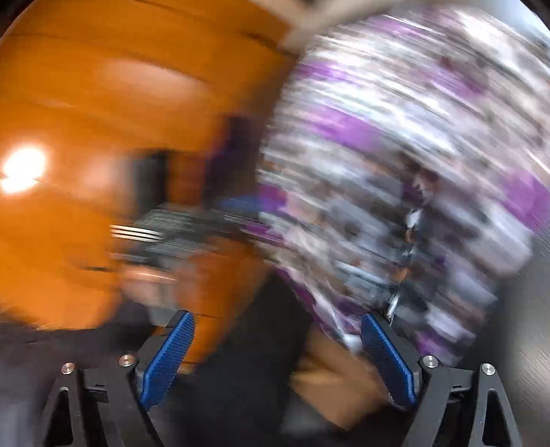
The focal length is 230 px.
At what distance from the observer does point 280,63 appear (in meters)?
1.08

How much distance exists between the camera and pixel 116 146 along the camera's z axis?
2.736 ft

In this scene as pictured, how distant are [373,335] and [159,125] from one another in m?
1.12

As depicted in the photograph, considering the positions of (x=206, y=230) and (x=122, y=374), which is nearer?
(x=122, y=374)

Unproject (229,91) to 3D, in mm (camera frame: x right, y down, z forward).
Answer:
(-221, -659, 1003)

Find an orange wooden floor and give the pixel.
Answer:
(90, 116)

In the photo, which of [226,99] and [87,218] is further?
[226,99]

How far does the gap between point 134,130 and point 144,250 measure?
0.94 metres

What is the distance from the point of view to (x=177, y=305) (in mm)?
282

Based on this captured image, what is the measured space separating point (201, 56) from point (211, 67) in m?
0.09

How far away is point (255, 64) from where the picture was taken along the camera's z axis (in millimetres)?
1026

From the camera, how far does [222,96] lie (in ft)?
3.26

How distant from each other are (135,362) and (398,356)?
99 millimetres

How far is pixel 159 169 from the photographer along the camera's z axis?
0.807ft

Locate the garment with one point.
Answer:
(408, 165)

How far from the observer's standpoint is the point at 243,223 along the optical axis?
0.762 ft

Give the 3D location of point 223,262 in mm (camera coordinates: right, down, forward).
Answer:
(-239, 175, 1040)

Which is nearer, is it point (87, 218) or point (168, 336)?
point (168, 336)

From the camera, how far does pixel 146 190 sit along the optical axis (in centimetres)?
22.0
